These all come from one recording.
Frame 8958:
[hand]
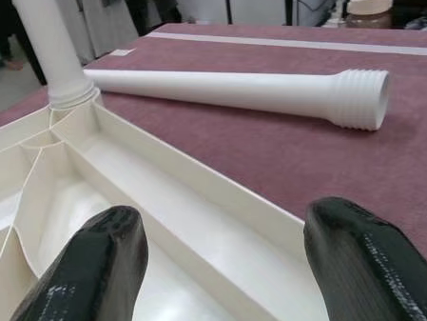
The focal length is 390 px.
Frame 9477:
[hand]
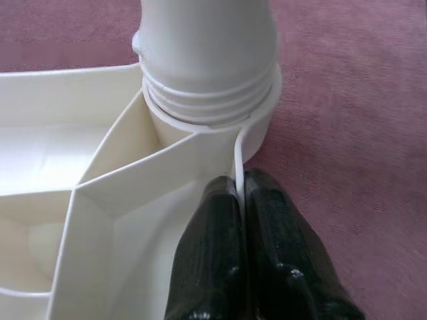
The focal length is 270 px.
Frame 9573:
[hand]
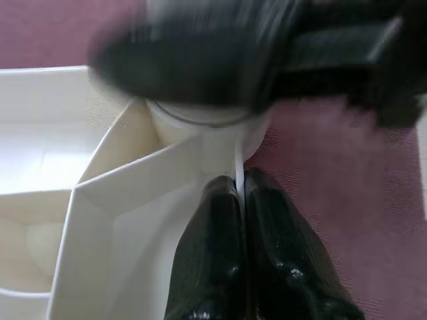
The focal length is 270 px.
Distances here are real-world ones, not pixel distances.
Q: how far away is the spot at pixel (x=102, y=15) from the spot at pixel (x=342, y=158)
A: 199 mm
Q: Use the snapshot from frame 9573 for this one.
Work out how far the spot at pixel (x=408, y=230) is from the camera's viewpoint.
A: 131 mm
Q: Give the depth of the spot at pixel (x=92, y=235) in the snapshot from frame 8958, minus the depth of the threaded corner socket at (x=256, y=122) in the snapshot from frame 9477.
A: -30 mm
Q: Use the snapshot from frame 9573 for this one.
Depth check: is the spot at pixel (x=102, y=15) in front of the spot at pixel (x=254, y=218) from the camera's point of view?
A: no
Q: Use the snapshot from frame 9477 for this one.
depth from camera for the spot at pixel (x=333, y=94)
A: 171 mm
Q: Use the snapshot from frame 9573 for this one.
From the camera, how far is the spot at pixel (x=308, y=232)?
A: 64 mm
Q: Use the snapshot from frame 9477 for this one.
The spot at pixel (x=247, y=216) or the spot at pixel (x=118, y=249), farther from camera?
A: the spot at pixel (x=118, y=249)
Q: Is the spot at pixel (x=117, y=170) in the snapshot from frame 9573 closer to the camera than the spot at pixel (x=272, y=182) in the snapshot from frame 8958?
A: yes
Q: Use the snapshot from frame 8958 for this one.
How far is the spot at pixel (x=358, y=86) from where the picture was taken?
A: 315 mm
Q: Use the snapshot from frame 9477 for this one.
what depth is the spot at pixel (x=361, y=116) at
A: 162 mm
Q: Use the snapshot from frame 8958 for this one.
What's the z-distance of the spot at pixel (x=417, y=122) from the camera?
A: 339 mm
